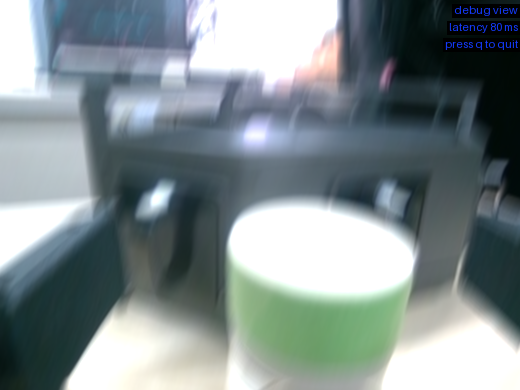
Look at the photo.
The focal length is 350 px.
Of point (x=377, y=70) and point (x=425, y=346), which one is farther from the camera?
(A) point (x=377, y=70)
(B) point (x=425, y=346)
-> A
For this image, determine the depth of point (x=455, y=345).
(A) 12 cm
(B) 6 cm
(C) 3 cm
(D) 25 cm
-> D
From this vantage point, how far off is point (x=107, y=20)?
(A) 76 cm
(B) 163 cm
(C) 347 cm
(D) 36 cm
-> B
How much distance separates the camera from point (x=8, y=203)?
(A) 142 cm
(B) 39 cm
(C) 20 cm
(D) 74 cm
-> A
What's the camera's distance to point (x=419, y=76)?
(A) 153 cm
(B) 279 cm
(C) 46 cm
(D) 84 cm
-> A
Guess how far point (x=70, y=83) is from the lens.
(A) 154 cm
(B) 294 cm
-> A
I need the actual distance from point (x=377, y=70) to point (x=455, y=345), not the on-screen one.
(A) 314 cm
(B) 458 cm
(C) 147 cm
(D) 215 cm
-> C
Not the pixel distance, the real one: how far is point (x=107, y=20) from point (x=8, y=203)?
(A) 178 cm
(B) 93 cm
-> B
